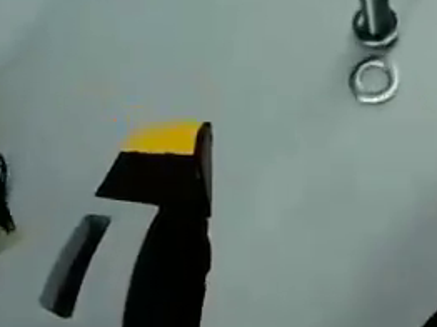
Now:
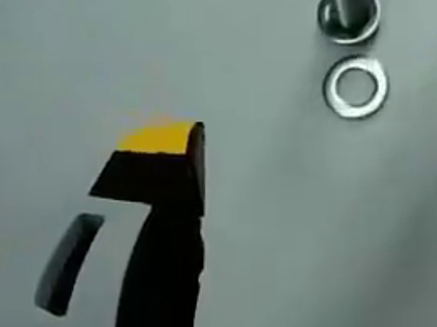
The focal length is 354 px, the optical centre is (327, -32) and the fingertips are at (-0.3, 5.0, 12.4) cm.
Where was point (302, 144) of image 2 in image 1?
[327, 120]
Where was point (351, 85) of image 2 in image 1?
[370, 78]
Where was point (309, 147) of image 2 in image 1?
[332, 123]
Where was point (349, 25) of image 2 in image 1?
[375, 32]
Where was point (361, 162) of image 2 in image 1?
[372, 139]
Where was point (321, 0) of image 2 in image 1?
[357, 10]
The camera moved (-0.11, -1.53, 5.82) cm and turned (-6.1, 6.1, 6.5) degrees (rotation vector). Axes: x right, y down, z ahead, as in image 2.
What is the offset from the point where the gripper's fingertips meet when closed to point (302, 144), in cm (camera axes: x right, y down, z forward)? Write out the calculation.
Same point in image 1: (327, 120)
Lens distortion: large, but it has little effect on this depth
Corrected for the turn = (327, 120) rotated by (6.1, -6.1, -6.5) degrees = (305, 79)
Parallax in y = 79 − 144 = -65 px
Pixels from centre = 79 − (-32) = 111 px
Depth = (focal length × move down − pixels from centre × move ahead) ÷ parallax = (354 × (-1.53) − 111 × 5.82) ÷ (-65) = (-541.62 − 646.02) ÷ (-65) = -1187.64 ÷ (-65) = 18.3 cm
Right of the camera ≈ -1.4 cm
Down from the camera ≈ 10.0 cm
Offset = (right, down, depth) − fingertips = (-1.4, 10.0, 18.3) − (-0.3, 5.0, 12.4) = (-1.1, 5.0, 5.9) cm
Would closing now pinch that exact spot? no
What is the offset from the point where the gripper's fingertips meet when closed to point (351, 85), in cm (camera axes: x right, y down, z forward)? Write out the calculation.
Same point in image 1: (370, 78)
Lens distortion: small
Corrected for the turn = (370, 78) rotated by (6.1, -6.1, -6.5) degrees = (341, 34)
Parallax in y = 34 − 85 = -51 px
Pixels from centre = 34 − (-32) = 66 px
Depth = (focal length × move down − pixels from centre × move ahead) ÷ parallax = (354 × (-1.53) − 66 × 5.82) ÷ (-51) = (-541.62 − 384.12) ÷ (-51) = -925.74 ÷ (-51) = 18.2 cm
Right of the camera ≈ 1.3 cm
Down from the camera ≈ 6.3 cm
Offset = (right, down, depth) − fingertips = (1.3, 6.3, 18.2) − (-0.3, 5.0, 12.4) = (1.6, 1.3, 5.8) cm
Would closing now pinch that exact spot? no
